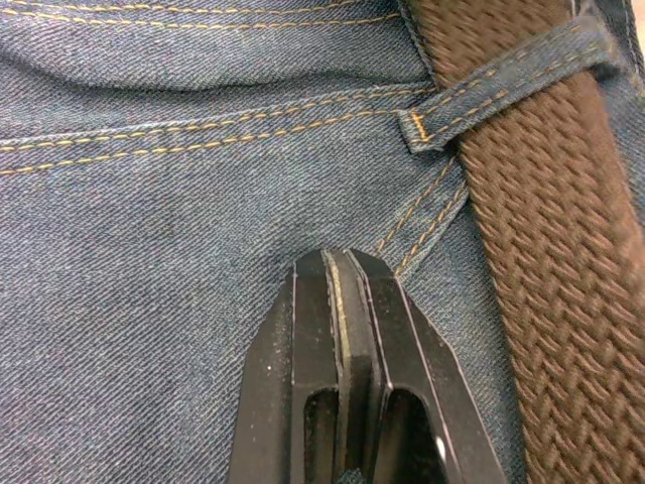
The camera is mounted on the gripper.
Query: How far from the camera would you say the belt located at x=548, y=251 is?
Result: 0.090 meters
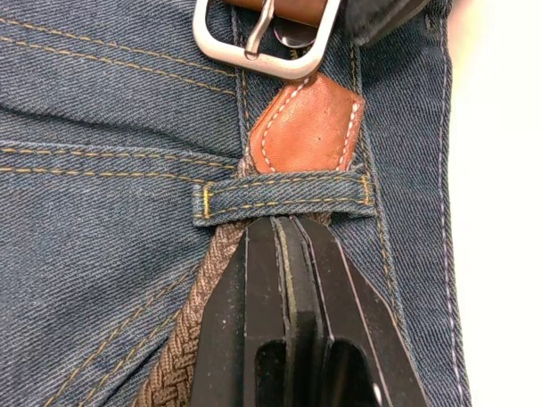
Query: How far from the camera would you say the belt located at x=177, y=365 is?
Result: 0.072 meters
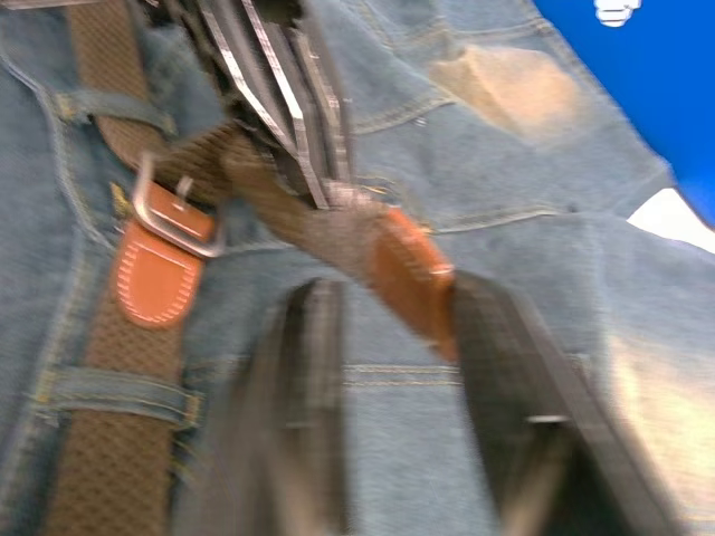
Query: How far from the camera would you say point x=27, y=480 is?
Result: 0.139 meters
